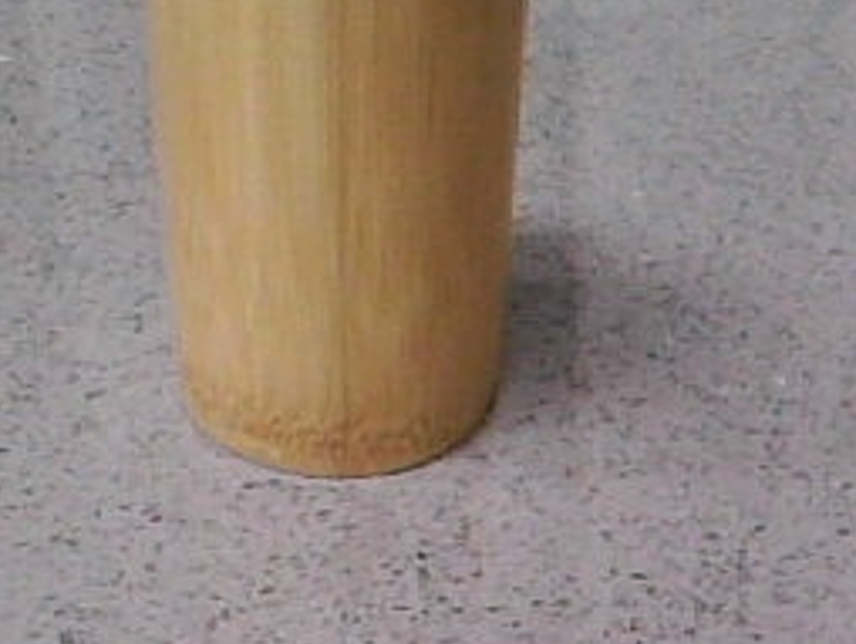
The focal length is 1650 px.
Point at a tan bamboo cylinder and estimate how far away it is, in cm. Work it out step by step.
Pixel: (342, 133)
Opposite edges: (156, 139), (517, 139)
Apparent span = 517 - 156 = 361 px
Physical span ≈ 7.6 cm
Distance = focal length · physical span / apparent span = 1650 · 7.6 / 361 = 34.7 cm
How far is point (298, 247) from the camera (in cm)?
34.7
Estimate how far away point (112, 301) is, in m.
0.433
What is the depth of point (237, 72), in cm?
32.5
